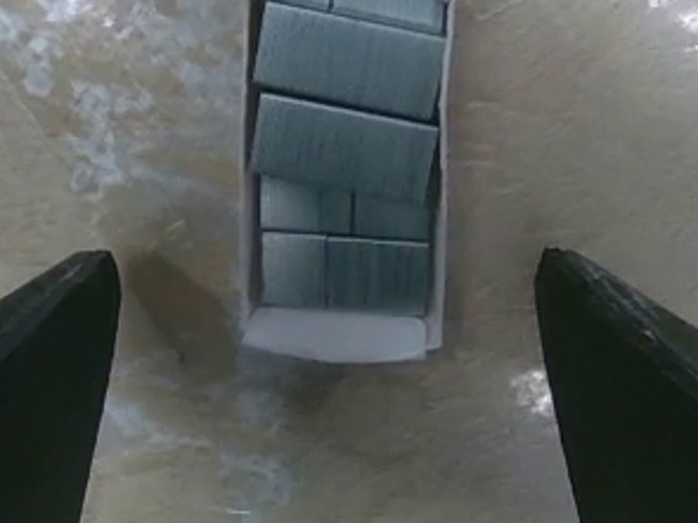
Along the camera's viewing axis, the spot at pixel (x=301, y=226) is 14.7 centimeters out.
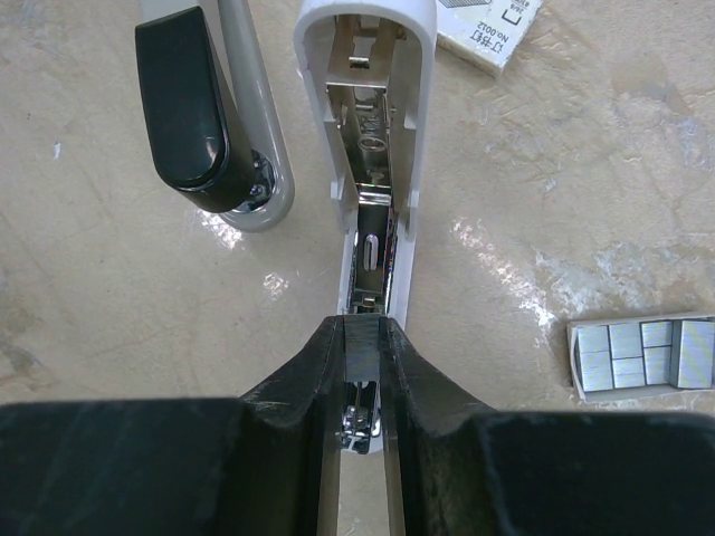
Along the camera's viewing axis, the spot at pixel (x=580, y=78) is 18.2 centimeters out.
